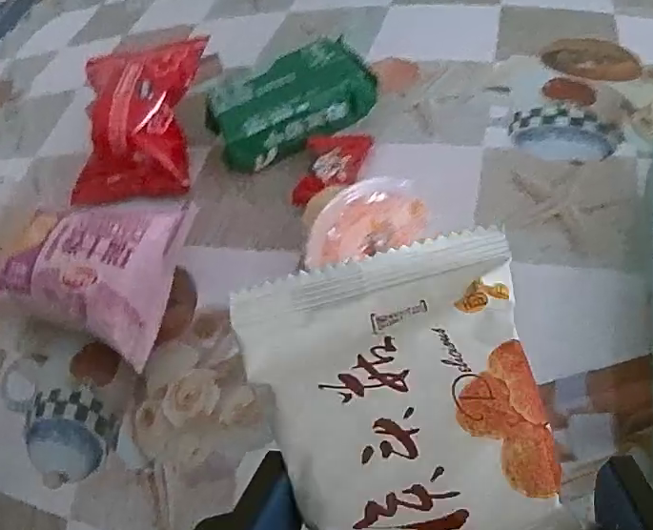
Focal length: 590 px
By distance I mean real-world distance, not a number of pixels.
(1) how far away is the point at [6, 42] from the point at [181, 380]
Solution: 44.3 cm
(2) Range to the point at [125, 56]?
Solution: 28.7 cm
(3) Of the point at [479, 258] and the point at [206, 429], which has the smaller depth?
Solution: The point at [479, 258]
(4) From the camera, how far is the point at [168, 514]?
Solution: 18.4 cm
(5) What distance separates the point at [125, 56] from the point at [479, 258]?
Solution: 24.1 cm
(6) From where the camera sits, does the point at [181, 380] lie nearer than the point at [6, 42]?
Solution: Yes
